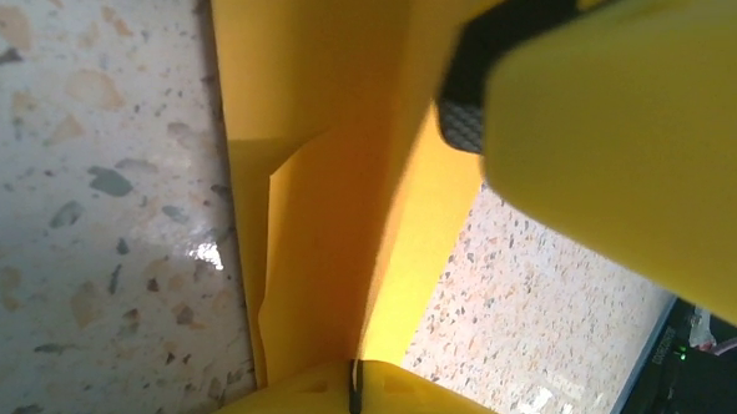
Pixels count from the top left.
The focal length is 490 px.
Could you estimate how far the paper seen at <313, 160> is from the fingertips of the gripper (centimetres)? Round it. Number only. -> 5
